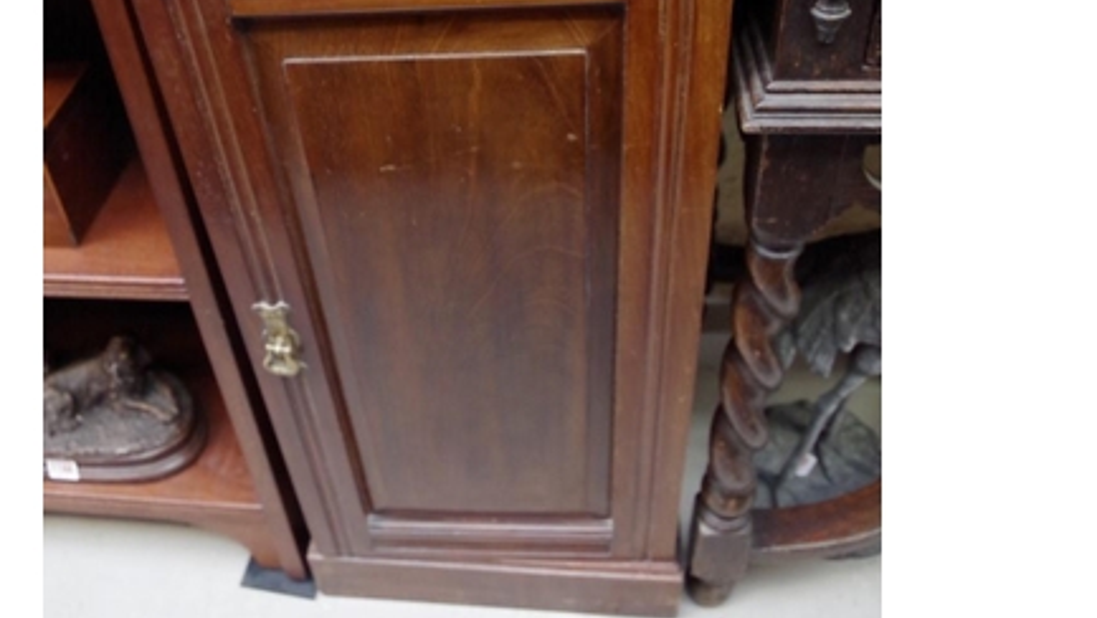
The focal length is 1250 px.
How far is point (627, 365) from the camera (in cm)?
98.8
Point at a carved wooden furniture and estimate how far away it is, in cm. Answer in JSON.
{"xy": [457, 130], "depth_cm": 87.8}
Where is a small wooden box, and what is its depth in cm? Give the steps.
Location: (79, 148)
Edge pixels: (69, 246), (87, 64)
Span in pixels = √((87 - 69)² + (246 - 64)²) = 183 px
Actual span ≈ 16.0 cm
Distance = focal length × actual span / span in pixels = 1250 × 16.0 / 183 = 109.3 cm
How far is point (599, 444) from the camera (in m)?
1.06
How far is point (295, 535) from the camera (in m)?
1.20
